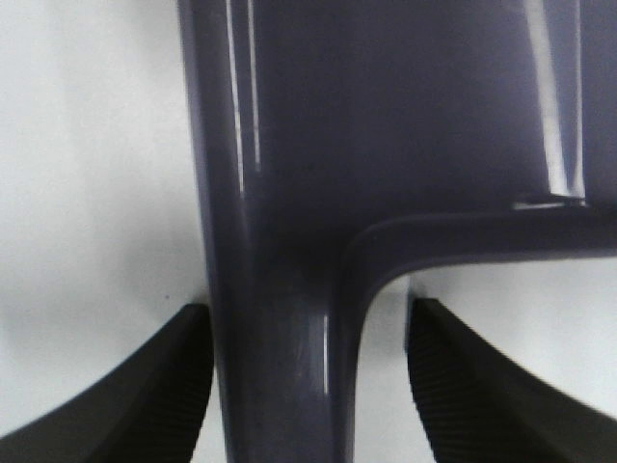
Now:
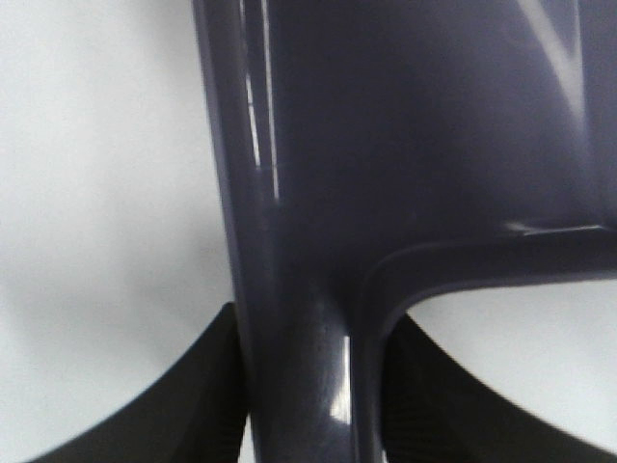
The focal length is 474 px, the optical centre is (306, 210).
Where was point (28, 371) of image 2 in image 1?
out of view
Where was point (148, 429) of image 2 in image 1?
on the gripper
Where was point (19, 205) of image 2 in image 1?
out of view
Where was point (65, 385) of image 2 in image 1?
out of view
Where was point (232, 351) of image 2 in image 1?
on the gripper
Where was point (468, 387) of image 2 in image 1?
on the gripper
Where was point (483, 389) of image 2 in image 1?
on the gripper
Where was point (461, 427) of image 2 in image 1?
on the gripper
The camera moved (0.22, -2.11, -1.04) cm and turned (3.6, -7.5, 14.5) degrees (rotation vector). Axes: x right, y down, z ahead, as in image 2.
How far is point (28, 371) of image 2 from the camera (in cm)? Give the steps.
In image 1: out of view, so can't triangulate
Estimated depth ≈ 14.9 cm
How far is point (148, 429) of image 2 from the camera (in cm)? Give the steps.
In image 1: it moves with the camera, so can't triangulate
Estimated depth ≈ 6.7 cm
